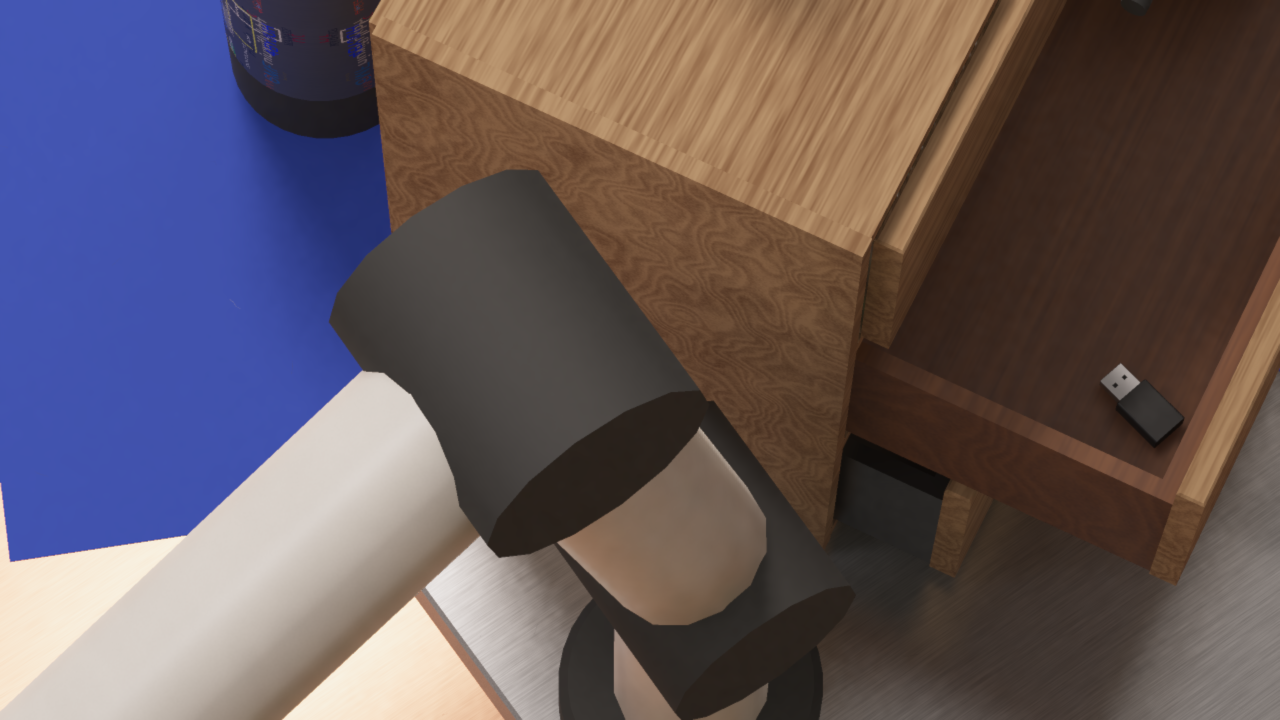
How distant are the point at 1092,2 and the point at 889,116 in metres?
0.28

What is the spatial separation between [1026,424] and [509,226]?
407mm

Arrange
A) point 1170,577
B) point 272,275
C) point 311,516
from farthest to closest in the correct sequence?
point 272,275 > point 1170,577 > point 311,516

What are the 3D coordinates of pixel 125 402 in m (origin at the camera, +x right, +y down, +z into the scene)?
(-0.226, 0.019, 2.002)

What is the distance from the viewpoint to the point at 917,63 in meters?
1.70

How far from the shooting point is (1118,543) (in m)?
1.84

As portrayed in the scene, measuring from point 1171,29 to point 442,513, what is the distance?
0.60 meters

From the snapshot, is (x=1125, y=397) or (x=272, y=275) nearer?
(x=1125, y=397)

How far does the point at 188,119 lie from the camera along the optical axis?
2.05 metres

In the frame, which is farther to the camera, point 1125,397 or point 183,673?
point 1125,397

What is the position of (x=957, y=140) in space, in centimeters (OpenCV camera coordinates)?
(11.9, -8.2, 170.1)

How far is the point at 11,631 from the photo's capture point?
2.65 m

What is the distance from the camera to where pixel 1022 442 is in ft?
5.90

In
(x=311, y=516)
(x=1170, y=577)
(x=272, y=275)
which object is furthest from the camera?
(x=272, y=275)

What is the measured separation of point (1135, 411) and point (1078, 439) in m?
0.03

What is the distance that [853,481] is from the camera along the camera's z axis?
1.92 meters

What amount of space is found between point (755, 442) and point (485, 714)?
768mm

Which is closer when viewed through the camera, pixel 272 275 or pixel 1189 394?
pixel 1189 394

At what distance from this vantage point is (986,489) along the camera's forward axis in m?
1.86

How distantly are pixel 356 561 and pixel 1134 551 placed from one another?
0.49 metres

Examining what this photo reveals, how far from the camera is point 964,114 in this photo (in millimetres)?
1705

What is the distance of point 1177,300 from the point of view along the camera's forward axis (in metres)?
1.90

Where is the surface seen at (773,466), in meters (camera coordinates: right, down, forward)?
(0.056, 0.045, 1.910)
